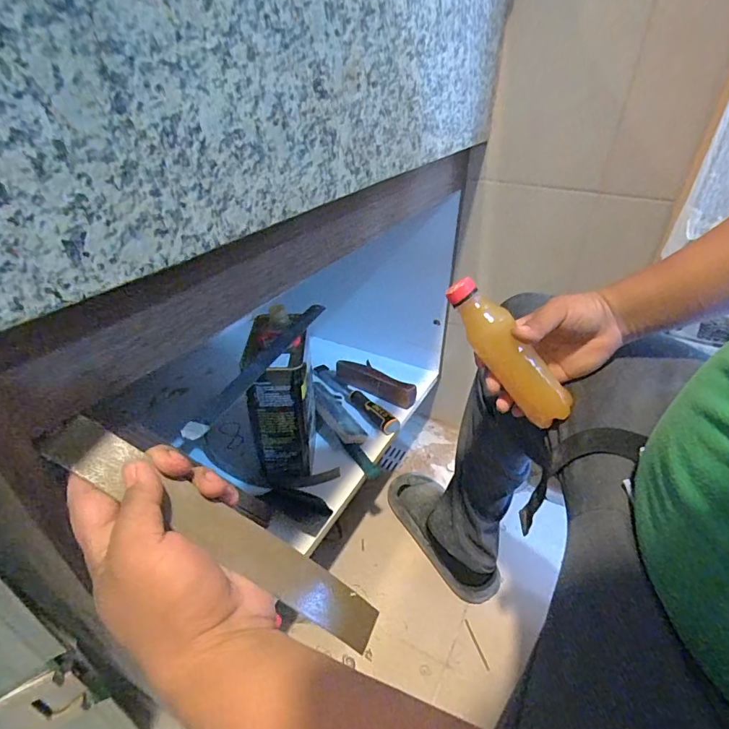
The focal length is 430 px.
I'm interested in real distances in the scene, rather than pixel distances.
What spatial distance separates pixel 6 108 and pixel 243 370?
0.430 meters

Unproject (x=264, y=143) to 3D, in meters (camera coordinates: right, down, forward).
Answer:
(-0.068, -0.149, 0.298)

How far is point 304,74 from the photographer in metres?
0.312

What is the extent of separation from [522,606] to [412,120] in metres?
0.771

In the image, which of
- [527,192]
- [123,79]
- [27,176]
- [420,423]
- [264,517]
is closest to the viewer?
[27,176]

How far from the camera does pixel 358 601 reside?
286mm

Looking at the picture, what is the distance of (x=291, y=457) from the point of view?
0.691 metres

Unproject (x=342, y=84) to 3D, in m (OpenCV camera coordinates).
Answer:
(-0.017, -0.224, 0.353)

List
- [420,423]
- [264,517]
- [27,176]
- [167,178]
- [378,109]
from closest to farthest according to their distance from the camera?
[27,176]
[167,178]
[378,109]
[264,517]
[420,423]

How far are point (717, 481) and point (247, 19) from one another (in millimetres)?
374

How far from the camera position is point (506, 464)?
65.0 cm

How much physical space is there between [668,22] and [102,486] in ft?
2.726

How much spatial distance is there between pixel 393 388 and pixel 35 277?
0.763 metres

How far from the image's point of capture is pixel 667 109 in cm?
61.5

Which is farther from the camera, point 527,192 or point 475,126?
point 527,192

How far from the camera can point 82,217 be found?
0.209 meters

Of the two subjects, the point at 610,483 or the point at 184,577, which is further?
the point at 610,483

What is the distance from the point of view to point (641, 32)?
0.592 metres

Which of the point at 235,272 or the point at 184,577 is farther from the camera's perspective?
the point at 235,272

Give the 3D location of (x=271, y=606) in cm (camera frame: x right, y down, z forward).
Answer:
(-5.2, 13.5, 23.3)

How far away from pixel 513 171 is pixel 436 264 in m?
0.283

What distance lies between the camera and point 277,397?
2.044 feet

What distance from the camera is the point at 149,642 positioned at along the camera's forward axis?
194mm
